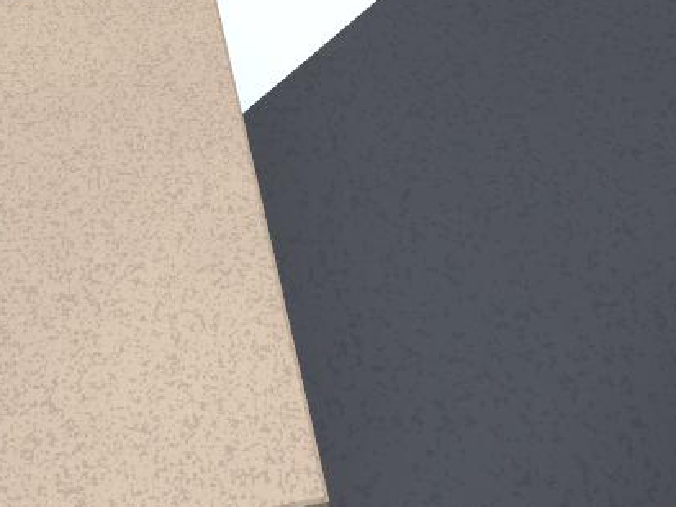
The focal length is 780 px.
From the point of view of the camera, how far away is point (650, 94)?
23.0cm

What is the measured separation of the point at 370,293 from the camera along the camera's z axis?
19.1 centimetres

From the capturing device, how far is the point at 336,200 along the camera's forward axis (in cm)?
20.4

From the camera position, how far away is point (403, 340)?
18.6cm

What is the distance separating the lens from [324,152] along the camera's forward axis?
0.694 ft

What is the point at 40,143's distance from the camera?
0.157m

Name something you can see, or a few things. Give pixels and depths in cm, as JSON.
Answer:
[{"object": "box", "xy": [100, 295], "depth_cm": 14.1}]

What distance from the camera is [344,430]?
17.4cm

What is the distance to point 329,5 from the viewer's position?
0.241 metres
